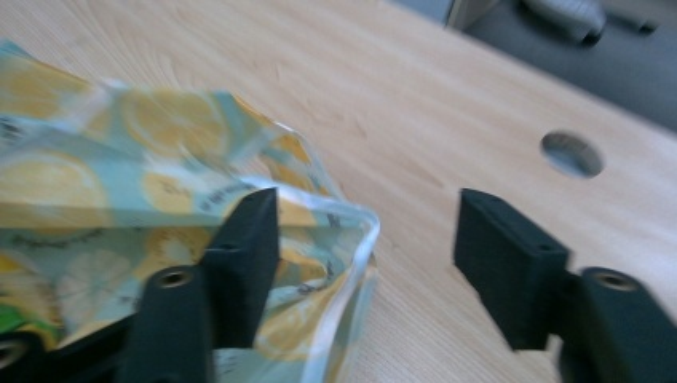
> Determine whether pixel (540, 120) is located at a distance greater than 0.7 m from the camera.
Nope
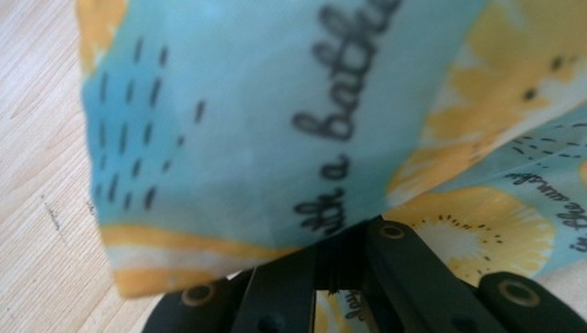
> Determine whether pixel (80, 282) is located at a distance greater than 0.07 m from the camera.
Yep
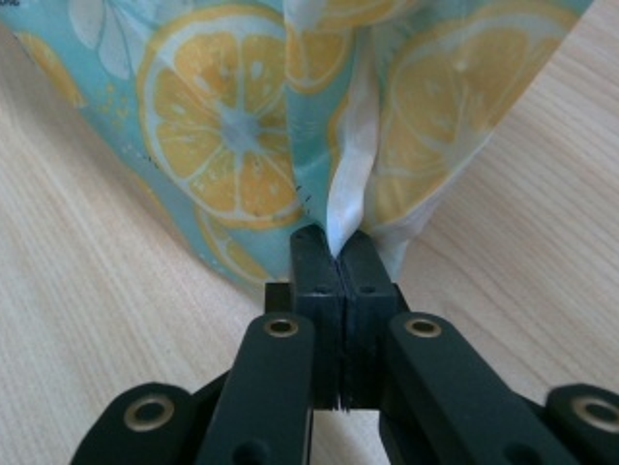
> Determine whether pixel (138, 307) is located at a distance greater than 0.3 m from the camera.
Nope
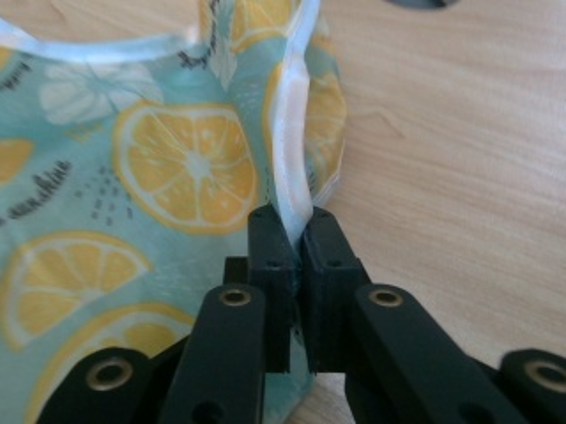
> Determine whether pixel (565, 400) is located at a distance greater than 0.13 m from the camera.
Nope
